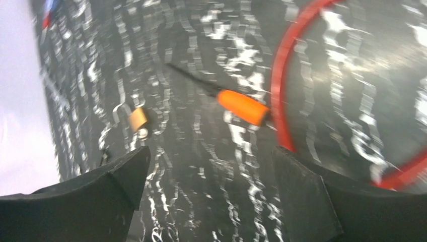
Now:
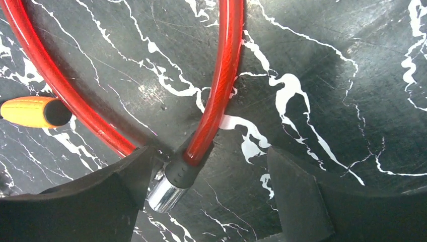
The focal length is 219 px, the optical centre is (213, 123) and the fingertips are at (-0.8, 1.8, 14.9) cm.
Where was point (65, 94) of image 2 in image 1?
[277, 109]
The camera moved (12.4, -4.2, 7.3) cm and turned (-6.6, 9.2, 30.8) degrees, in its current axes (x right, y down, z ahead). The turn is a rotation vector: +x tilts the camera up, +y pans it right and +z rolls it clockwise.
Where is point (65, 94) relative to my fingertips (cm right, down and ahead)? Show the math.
Same point in image 1: (277, 109)
Lens distortion: small
Corrected for the turn = (277, 109) rotated by (6.6, -9.2, -30.8) degrees = (220, 64)
Disparity in x = 220 - 65 = 155 px
Pixels from centre = 220 - 213 = 7 px
Depth = (focal length × move right - pixels from centre × move ahead) / disparity = (219 × 12.4 - 7 × 7.3) / 155 = (2715.6 - 51.1) / 155 = 2664.5 / 155 = 17.2 cm
Right of the camera ≈ -11.8 cm
Down from the camera ≈ -2.3 cm
Offset = (right, down, depth) - fingertips = (-11.8, -2.3, 17.2) - (-0.8, 1.8, 14.9) = (-11.0, -4.1, 2.3) cm
Between the fingers? no
